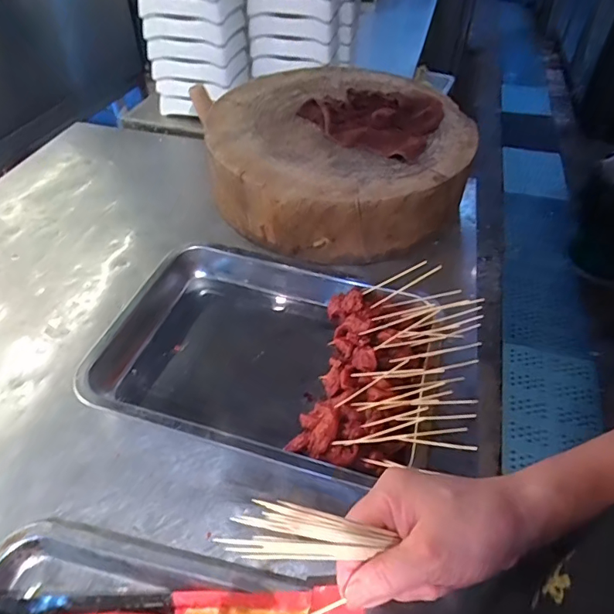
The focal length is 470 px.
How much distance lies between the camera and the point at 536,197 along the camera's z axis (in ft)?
6.028

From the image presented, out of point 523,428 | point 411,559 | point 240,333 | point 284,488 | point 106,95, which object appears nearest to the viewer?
point 411,559

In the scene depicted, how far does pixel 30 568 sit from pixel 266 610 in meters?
0.197

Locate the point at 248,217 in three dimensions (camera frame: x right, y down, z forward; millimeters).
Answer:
(-80, -123, 652)

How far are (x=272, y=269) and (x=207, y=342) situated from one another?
0.408 ft

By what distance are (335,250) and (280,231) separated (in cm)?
8.0

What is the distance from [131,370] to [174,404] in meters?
0.066

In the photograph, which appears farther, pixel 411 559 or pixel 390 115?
pixel 390 115

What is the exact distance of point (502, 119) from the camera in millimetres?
2022

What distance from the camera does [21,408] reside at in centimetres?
48.8

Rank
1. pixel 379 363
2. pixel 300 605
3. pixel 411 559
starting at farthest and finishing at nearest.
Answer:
1. pixel 379 363
2. pixel 300 605
3. pixel 411 559

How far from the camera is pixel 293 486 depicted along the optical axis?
445 millimetres

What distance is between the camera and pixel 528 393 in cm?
136.3

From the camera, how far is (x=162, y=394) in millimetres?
511

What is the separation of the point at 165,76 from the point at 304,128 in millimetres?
352

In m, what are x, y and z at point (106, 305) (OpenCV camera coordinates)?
(-0.252, -0.001, 0.597)

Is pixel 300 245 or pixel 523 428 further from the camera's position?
pixel 523 428

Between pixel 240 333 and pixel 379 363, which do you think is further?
pixel 240 333

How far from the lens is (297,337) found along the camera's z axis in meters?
0.578

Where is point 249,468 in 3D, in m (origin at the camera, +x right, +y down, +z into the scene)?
(-0.055, 0.155, 0.457)

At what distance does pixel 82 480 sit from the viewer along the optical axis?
1.467 feet

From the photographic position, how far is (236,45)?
34.30 inches

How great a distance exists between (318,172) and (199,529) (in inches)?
17.14
